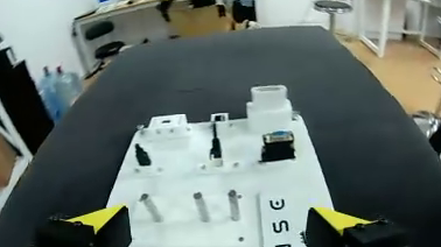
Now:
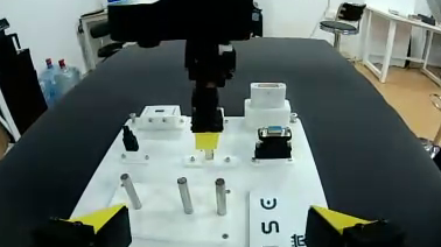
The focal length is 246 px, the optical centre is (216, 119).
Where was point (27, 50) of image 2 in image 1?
[23, 62]
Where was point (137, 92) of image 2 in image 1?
[141, 102]
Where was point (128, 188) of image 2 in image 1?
[148, 203]
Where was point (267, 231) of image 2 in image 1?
[278, 230]
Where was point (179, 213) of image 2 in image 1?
[197, 222]
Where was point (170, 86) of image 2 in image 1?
[173, 94]
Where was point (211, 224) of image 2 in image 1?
[227, 229]
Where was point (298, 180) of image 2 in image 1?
[303, 179]
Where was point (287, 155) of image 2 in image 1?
[291, 156]
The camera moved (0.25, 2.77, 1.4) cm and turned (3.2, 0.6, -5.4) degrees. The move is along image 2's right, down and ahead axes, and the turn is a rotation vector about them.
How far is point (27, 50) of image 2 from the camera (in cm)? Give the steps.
Same point in image 1: (23, 62)
Lens distortion: too large to triangulate
Depth ≈ 130.6 cm
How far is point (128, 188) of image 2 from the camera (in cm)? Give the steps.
Same point in image 1: (148, 203)
Lens distortion: too large to triangulate
Depth ≈ 20.1 cm
